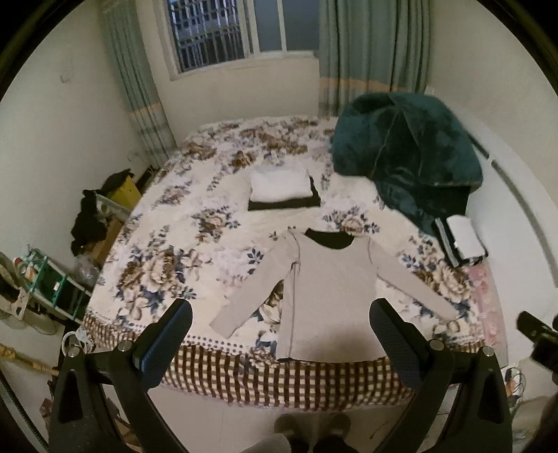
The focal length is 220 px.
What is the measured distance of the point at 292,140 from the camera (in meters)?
1.129

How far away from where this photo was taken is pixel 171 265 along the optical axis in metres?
0.703

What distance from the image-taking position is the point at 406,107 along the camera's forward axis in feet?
2.388

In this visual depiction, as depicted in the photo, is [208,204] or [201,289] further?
[208,204]

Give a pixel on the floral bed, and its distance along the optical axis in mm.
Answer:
(181,265), 702 mm

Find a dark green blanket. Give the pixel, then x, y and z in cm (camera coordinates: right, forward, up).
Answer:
(407,156), at (53.5, 75.2, 32.0)

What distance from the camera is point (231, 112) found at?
157.0 centimetres

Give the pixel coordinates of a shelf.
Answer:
(52, 286)

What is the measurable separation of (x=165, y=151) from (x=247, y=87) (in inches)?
41.27

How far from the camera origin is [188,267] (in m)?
0.694

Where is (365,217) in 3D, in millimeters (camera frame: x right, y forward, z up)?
(322, 776, 55)

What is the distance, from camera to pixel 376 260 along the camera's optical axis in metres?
0.665

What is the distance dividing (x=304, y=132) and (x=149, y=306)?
47.01 inches

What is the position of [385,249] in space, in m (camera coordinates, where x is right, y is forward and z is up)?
(0.363, 0.687, -0.061)

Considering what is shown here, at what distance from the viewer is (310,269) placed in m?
0.671

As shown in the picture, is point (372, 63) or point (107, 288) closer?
point (107, 288)

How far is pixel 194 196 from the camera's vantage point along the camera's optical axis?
36.04 inches

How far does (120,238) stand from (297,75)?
1.571 m

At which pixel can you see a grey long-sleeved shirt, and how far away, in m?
[327, 297], 0.613 m

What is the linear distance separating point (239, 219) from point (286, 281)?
31.5 centimetres

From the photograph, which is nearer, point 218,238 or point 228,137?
point 218,238
